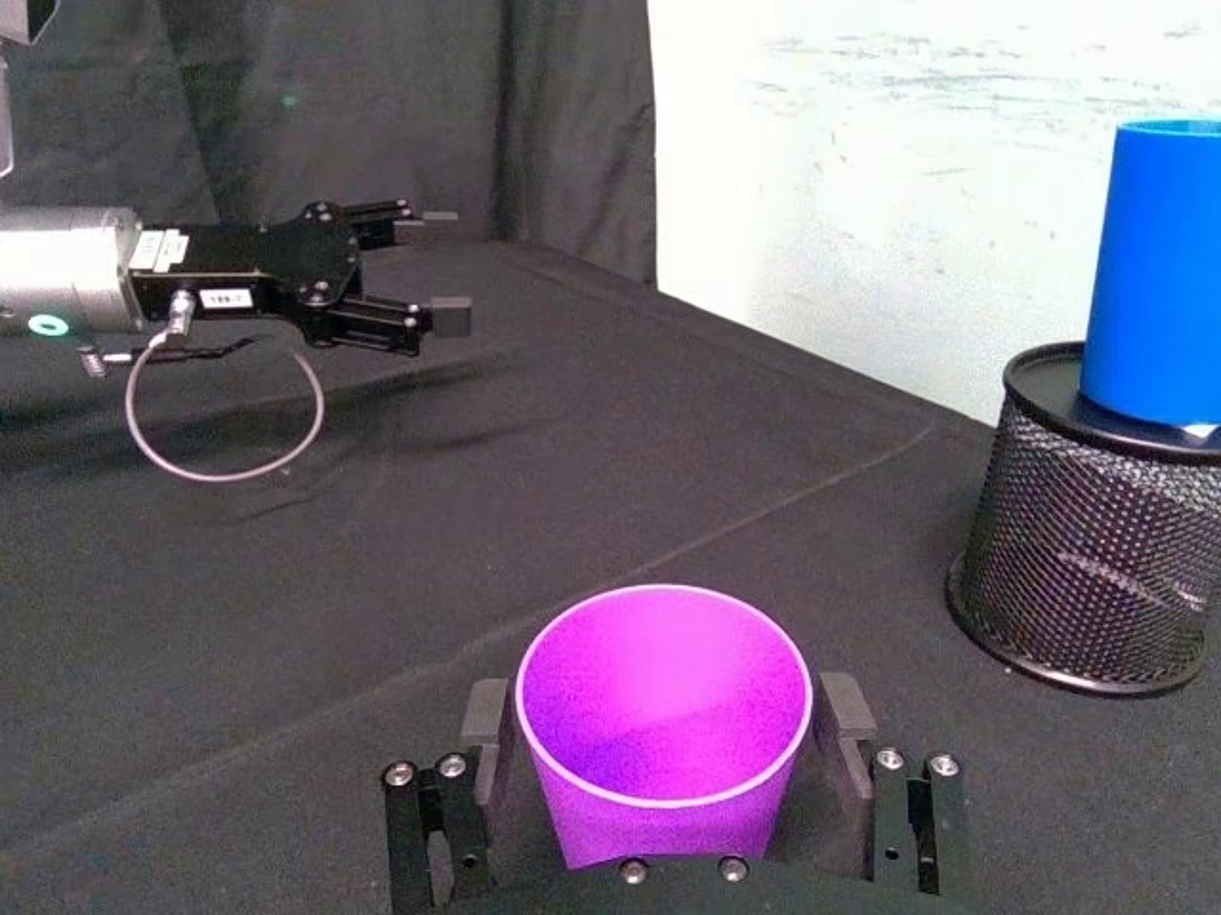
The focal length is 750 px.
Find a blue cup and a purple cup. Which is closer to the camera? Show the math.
Blue cup: pixel (1151, 366), depth ≈ 22.3 cm
Purple cup: pixel (668, 696), depth ≈ 17.5 cm
Compare the depths: 17.5 < 22.3
Closer to the camera: purple cup
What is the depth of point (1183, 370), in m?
0.22
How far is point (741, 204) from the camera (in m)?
0.97
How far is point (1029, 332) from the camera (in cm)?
68.0
